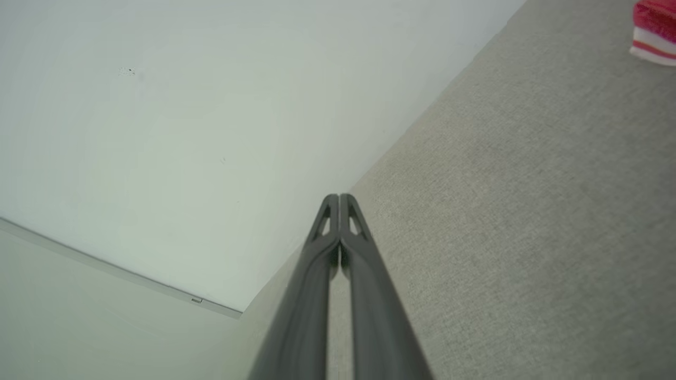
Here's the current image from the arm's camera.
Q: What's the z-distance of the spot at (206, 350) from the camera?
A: From the lens, the spot at (206, 350) is about 37 in away.
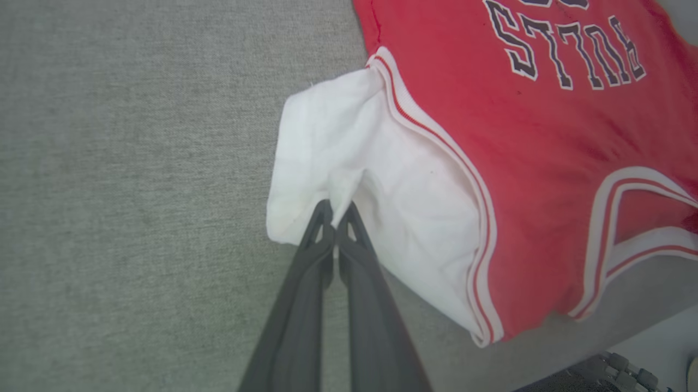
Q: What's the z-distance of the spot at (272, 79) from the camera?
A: From the lens, the spot at (272, 79) is about 6 in away.
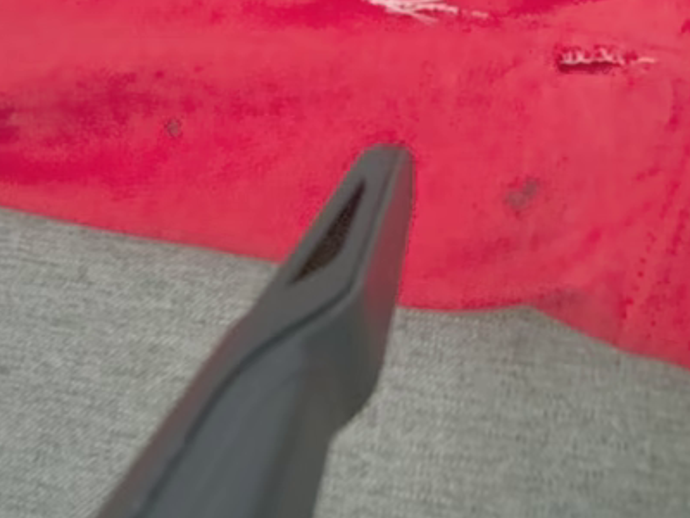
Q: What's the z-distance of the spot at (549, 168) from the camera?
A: From the lens, the spot at (549, 168) is about 6 in away.
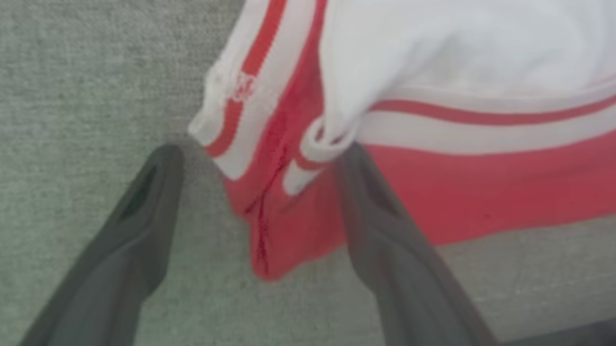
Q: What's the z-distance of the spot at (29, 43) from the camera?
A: From the lens, the spot at (29, 43) is about 4 in away.
